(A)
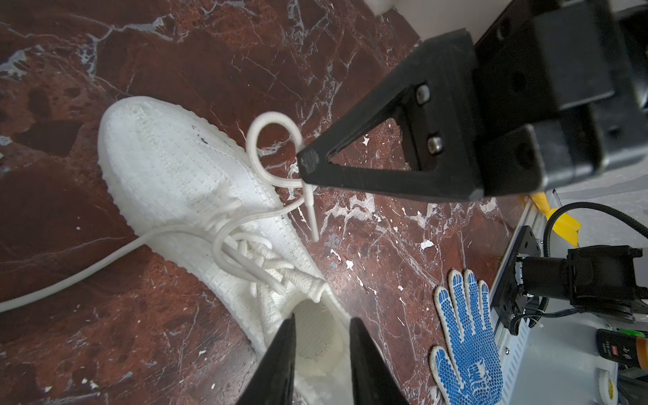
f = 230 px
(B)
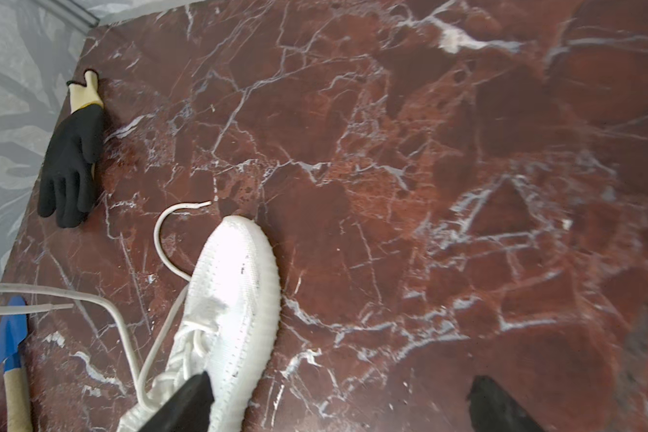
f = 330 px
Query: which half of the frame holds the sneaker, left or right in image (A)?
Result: left
